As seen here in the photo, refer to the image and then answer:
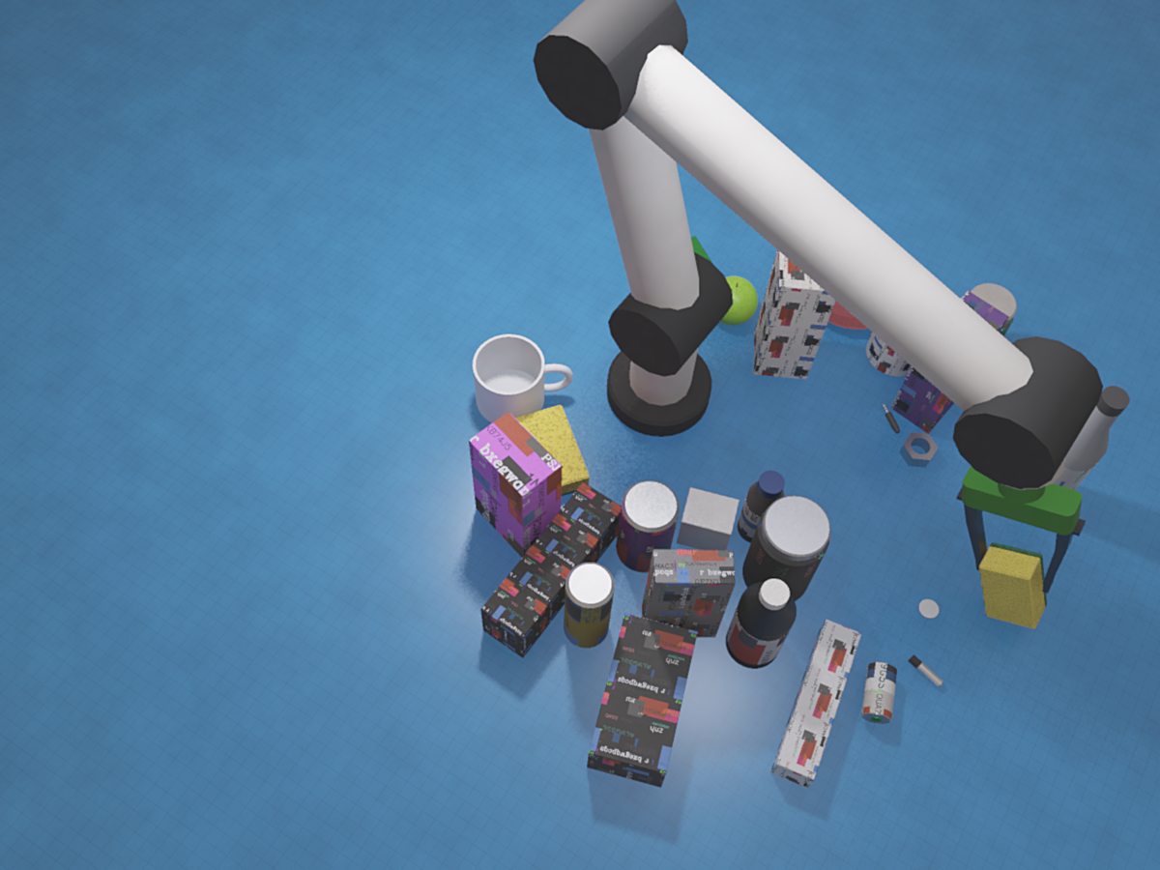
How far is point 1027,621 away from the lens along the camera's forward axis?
1.351 meters

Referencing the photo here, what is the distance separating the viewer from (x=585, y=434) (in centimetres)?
151.2

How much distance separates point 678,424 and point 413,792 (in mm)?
547

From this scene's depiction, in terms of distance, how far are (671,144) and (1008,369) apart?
0.387 metres

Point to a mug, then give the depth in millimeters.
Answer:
(511, 374), 1549 millimeters

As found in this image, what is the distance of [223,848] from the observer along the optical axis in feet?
4.090

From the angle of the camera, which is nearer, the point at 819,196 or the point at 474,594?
the point at 819,196

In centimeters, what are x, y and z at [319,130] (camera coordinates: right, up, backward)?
(-39.1, 45.7, -176.1)

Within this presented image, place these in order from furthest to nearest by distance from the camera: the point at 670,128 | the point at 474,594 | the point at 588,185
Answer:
1. the point at 588,185
2. the point at 474,594
3. the point at 670,128

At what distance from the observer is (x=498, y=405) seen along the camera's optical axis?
4.826 ft

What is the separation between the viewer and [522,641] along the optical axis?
131.0 cm

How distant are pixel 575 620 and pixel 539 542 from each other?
0.358 ft

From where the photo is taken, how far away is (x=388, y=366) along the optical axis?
1555mm

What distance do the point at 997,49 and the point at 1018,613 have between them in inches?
39.37

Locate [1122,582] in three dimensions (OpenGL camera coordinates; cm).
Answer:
(66.1, -18.0, -143.1)

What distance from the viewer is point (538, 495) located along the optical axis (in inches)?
51.44

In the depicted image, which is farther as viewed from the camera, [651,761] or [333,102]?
[333,102]

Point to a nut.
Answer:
(922, 443)

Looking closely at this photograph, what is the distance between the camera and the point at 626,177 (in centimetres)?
119.4
